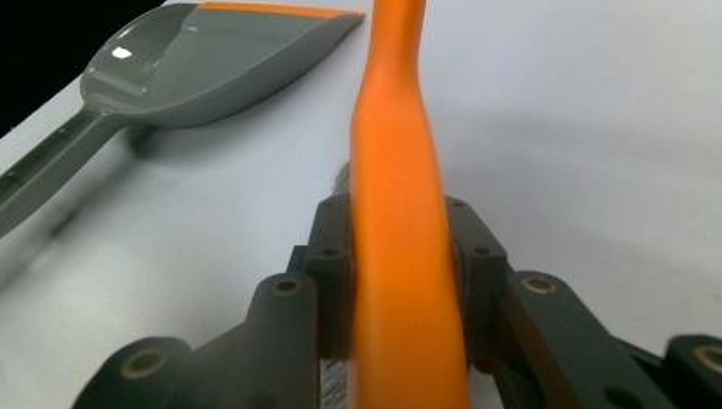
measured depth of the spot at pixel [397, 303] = 7.5 centimeters
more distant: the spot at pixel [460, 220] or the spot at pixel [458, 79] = the spot at pixel [458, 79]
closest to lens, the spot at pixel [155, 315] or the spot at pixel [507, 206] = the spot at pixel [507, 206]
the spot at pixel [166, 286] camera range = 17.6 centimeters
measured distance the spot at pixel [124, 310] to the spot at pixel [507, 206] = 17.7 centimeters
